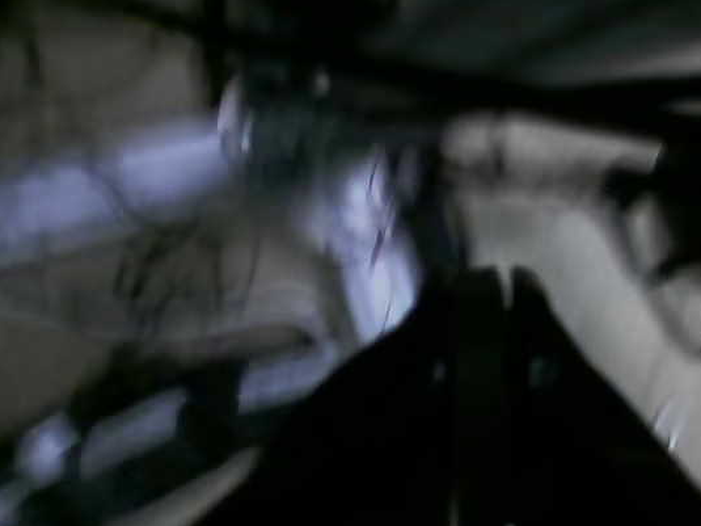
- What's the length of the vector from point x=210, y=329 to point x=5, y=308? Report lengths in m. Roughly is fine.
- About 0.16m
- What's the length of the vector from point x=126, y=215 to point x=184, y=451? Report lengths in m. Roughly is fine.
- About 0.21m
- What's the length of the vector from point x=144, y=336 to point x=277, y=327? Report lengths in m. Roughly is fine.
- About 0.11m
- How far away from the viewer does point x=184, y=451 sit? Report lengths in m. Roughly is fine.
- About 0.66m
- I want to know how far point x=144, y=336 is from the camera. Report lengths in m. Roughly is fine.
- About 0.67m
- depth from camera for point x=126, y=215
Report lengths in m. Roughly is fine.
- About 0.66m
